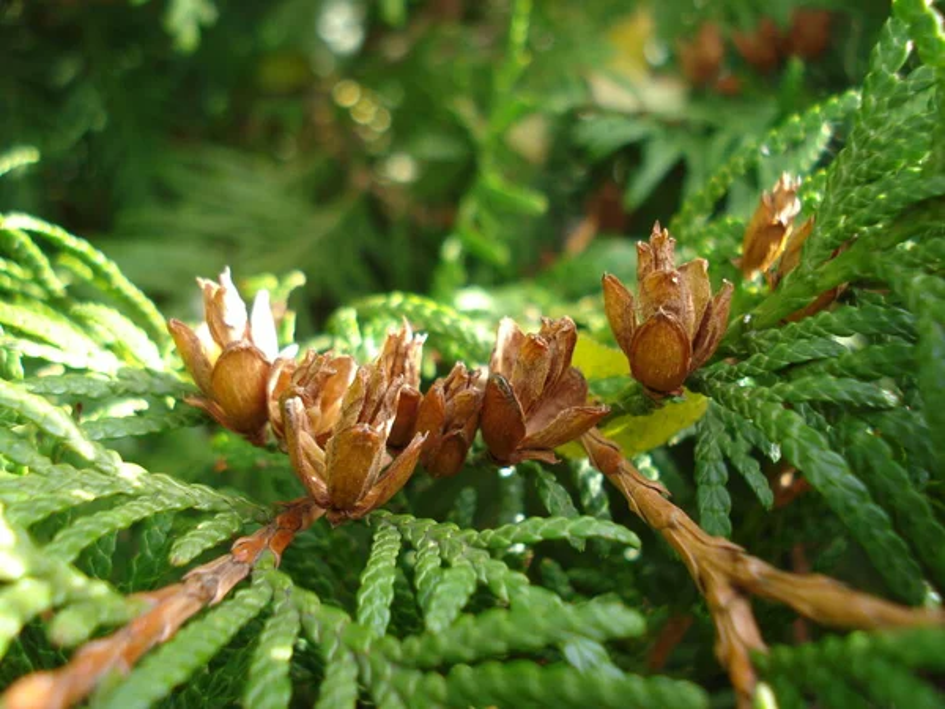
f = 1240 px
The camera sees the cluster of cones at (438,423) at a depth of 82 mm.
